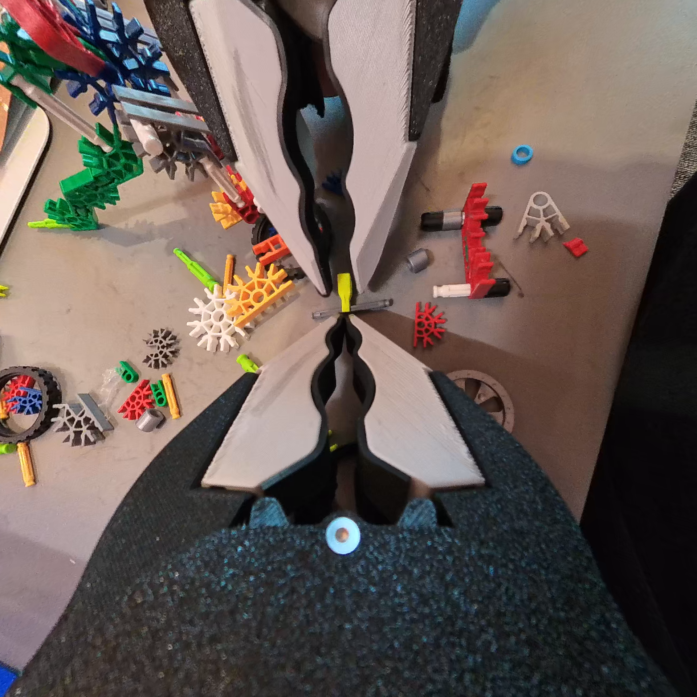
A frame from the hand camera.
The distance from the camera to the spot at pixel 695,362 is 10.8 centimeters.
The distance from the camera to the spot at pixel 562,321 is 13.8 centimeters.
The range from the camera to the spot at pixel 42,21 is 7.8 centimeters.
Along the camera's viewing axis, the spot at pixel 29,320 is 18.5 centimeters out.
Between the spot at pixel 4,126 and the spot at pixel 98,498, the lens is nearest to the spot at pixel 98,498.
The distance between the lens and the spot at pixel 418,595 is 4.4 centimeters.
